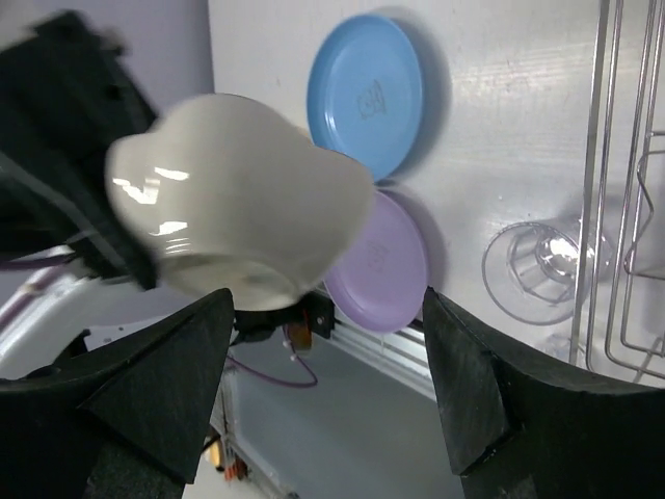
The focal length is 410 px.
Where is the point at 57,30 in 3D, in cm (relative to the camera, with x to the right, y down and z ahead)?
(-11.6, -8.9, 16.5)

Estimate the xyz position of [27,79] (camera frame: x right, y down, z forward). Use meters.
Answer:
(-0.123, -0.066, 0.158)

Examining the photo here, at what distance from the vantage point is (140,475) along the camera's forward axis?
3.26 inches

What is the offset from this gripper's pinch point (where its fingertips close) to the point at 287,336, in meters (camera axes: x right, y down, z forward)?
(-0.095, 0.148, 0.619)

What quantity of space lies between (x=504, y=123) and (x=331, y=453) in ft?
2.077

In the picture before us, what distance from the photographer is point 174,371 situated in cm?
9.8

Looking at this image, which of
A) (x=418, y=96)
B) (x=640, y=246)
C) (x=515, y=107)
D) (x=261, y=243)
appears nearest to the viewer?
(x=261, y=243)

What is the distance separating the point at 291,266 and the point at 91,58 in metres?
0.127

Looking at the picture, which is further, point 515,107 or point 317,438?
point 317,438

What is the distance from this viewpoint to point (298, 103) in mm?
628

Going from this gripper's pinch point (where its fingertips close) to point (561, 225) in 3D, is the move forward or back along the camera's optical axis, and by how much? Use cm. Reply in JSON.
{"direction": "forward", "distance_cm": 23.1}

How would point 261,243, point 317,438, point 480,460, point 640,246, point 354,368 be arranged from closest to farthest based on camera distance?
point 480,460 < point 261,243 < point 640,246 < point 354,368 < point 317,438

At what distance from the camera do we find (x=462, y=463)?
0.098m

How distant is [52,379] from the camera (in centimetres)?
6.9

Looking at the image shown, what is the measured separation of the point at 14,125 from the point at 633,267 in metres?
0.420

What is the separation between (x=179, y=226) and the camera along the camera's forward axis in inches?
4.71

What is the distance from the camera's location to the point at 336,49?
1.723 ft

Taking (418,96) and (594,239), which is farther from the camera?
(418,96)

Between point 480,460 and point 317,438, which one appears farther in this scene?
point 317,438

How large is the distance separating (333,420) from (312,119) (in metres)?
0.509

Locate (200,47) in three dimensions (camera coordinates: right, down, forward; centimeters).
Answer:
(-28.2, -40.1, 81.1)

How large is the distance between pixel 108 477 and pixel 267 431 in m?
0.947

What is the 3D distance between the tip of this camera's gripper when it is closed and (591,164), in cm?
31.5

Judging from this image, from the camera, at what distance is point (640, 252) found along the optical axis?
0.338 meters

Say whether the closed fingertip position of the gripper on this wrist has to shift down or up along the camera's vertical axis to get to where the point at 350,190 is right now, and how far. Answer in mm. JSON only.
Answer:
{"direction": "up", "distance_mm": 38}

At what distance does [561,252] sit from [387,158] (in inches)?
8.96

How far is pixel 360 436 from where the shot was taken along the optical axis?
669 mm
